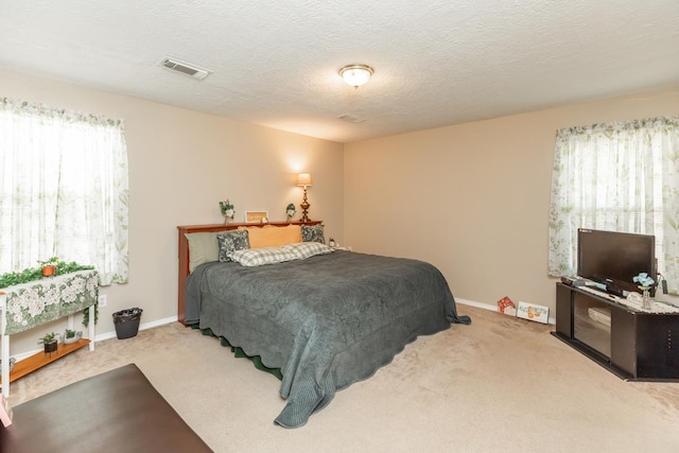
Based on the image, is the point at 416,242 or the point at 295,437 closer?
the point at 295,437

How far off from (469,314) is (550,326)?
87cm

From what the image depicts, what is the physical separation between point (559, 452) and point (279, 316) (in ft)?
6.28

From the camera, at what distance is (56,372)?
8.39 feet

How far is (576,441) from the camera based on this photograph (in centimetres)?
183

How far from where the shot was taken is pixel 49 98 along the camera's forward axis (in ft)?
9.44

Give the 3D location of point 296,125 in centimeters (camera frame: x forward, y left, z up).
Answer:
(454, 62, 146)

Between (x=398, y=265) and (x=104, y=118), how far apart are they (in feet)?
11.0

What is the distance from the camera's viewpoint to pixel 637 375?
2.46m

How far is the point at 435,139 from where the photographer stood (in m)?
4.71

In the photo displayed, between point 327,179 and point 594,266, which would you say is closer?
point 594,266

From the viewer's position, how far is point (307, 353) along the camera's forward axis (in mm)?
2150

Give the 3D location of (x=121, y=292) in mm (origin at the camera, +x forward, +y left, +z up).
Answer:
(3371, 2345, -708)

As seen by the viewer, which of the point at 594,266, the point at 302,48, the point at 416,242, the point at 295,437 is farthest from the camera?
the point at 416,242

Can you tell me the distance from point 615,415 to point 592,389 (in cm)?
30

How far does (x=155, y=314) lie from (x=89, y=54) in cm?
264

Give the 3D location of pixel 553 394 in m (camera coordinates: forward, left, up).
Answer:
(2.29, -1.57, -1.23)

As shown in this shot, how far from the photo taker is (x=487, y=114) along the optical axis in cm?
395

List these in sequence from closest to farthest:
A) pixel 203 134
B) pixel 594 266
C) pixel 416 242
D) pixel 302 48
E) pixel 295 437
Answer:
pixel 295 437 → pixel 302 48 → pixel 594 266 → pixel 203 134 → pixel 416 242

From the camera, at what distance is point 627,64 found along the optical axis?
254cm

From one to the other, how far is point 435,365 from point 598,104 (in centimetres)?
331

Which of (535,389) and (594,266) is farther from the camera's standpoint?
(594,266)

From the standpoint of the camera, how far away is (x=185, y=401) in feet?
7.22
